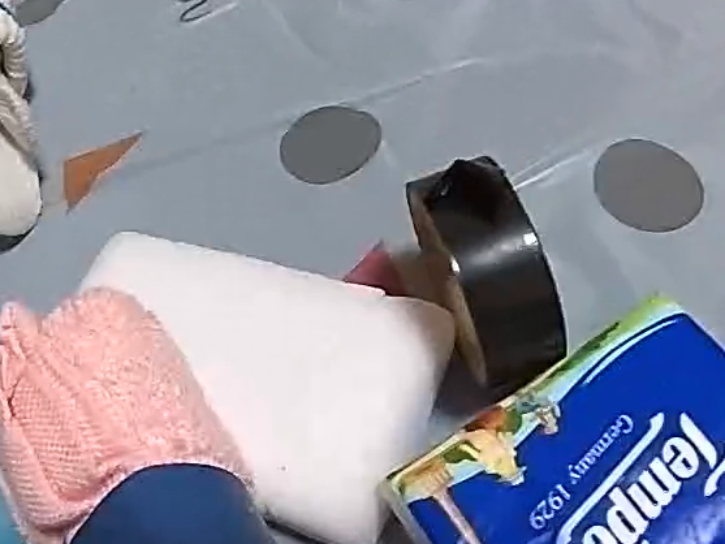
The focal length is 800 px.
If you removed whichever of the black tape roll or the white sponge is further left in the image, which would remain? the black tape roll
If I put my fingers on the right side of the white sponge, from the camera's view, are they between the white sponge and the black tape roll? yes
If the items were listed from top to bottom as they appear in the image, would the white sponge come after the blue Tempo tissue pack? no
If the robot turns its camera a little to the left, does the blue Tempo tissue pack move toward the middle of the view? no
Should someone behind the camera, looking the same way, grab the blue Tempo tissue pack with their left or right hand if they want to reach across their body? left
